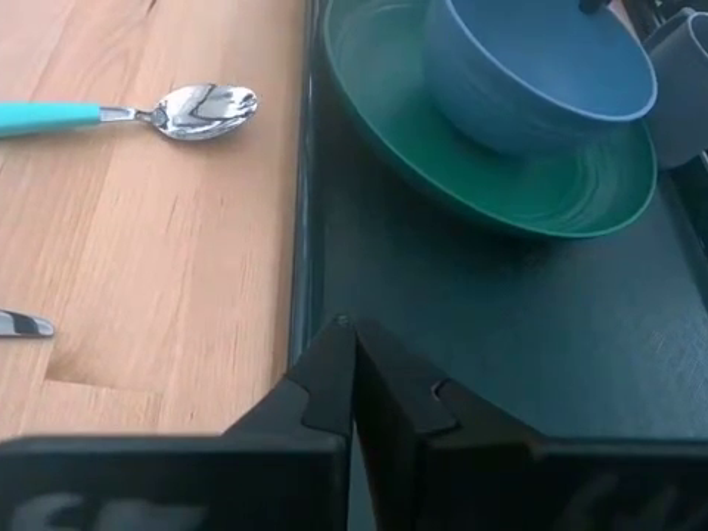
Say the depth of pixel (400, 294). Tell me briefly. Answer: It's 266 millimetres away.
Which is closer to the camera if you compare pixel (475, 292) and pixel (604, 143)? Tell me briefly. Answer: That would be pixel (475, 292).
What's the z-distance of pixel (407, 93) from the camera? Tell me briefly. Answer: Depth: 339 millimetres.
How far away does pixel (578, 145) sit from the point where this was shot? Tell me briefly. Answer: Approximately 289 millimetres.
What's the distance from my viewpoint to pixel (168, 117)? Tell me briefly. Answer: That's 253 millimetres.
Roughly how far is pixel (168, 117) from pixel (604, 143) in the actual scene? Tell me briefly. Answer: 313 millimetres
